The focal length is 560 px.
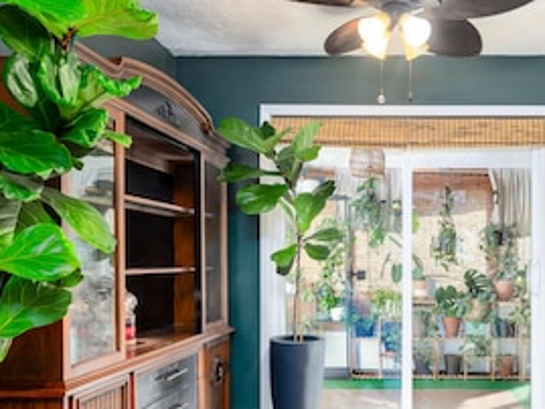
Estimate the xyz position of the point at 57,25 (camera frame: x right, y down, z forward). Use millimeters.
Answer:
(-547, -472, 1784)

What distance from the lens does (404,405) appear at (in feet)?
12.4

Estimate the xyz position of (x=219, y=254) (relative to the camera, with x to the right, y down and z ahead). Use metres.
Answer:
(-0.31, 0.34, 3.84)

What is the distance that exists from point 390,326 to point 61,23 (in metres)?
3.07

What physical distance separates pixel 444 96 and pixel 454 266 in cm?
123

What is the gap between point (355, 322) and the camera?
4.18 metres

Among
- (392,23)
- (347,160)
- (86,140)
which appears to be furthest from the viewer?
(347,160)

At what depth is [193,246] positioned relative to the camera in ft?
11.6

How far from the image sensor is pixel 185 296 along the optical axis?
11.6 feet

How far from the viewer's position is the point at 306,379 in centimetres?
358

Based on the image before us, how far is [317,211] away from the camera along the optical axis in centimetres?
365

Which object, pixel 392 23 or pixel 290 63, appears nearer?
pixel 392 23

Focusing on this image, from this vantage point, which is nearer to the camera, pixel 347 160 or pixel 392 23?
pixel 392 23

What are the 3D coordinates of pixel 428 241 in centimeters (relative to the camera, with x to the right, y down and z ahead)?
(115, 27, 400)

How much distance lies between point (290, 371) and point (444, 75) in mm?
2241

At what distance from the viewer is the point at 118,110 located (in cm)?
262

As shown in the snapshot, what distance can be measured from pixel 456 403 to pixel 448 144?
1.96 meters

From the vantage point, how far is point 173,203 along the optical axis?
367cm

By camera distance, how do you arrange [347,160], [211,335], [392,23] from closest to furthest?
[392,23] < [211,335] < [347,160]

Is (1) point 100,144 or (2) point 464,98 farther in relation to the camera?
(2) point 464,98

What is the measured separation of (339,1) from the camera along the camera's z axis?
8.10ft

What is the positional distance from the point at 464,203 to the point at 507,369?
1.35 meters

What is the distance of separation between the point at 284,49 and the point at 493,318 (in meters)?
2.44
